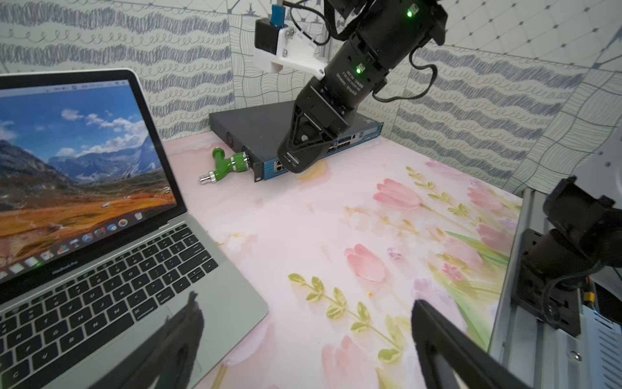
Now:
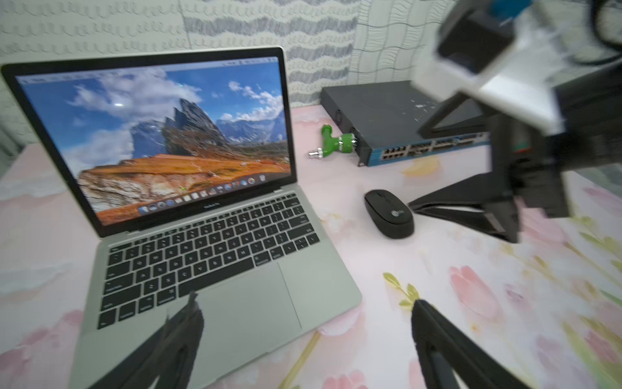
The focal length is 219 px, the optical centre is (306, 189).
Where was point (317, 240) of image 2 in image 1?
[215, 266]
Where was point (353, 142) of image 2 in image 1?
[245, 160]
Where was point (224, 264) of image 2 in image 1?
[86, 335]
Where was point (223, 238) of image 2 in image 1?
[84, 304]
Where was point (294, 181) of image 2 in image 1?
[184, 211]
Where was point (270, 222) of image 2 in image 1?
[155, 263]
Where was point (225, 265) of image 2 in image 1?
[89, 336]
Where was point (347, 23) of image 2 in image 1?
[221, 52]
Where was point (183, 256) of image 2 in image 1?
[13, 350]
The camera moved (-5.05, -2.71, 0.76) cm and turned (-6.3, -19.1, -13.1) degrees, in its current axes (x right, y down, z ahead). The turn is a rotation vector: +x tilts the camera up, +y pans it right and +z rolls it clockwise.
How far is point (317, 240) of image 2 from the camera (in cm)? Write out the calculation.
Same point in image 1: (215, 266)
Lens distortion: small
Without the rotation = (215, 266) rotated by (6.3, 19.1, 13.1) degrees = (283, 223)
Parallax in x = 283 - 317 = -34 px
Pixels from centre = 283 - 306 = -23 px
Depth = (focal length * move right - pixels from centre * move ahead) / parallax = (219 * (-5.05) - (-23) * 0.76) / (-34) = (-1105.95 - (-17.48)) / (-34) = -1088.47 / (-34) = 32.0 cm
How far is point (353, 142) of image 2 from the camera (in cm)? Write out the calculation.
Same point in image 1: (245, 160)
Lens distortion: small
Without the rotation = (245, 160) rotated by (6.3, 19.1, 13.1) degrees = (329, 132)
Parallax in x = 329 - 353 = -24 px
Pixels from centre = 329 - 306 = 23 px
Depth = (focal length * move right - pixels from centre * move ahead) / parallax = (219 * (-5.05) - 23 * 0.76) / (-24) = (-1105.95 - 17.48) / (-24) = -1123.43 / (-24) = 46.8 cm
